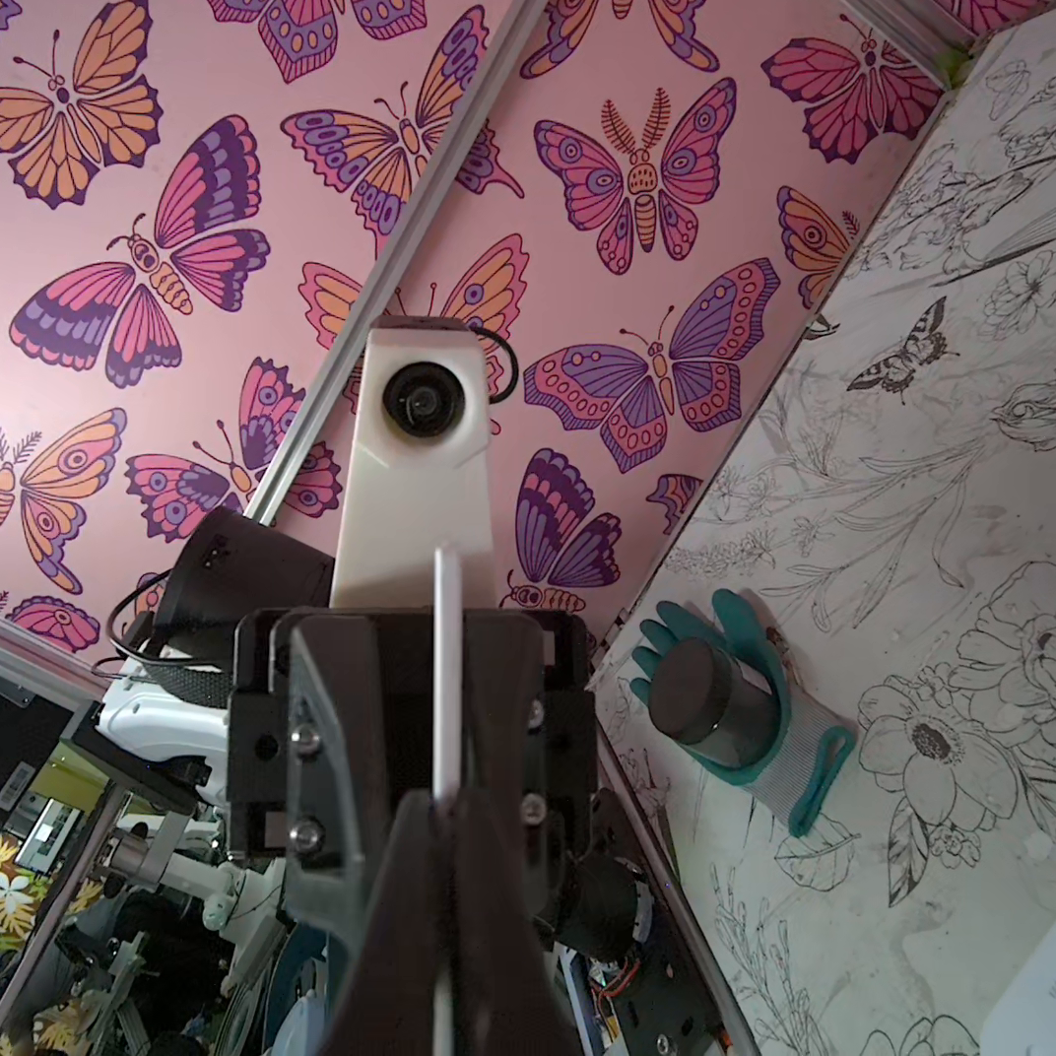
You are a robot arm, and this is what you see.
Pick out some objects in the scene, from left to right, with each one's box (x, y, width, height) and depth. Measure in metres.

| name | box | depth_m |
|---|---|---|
| white electronic device | [98, 663, 130, 142] | 0.395 |
| teal glove | [630, 589, 223, 247] | 0.514 |

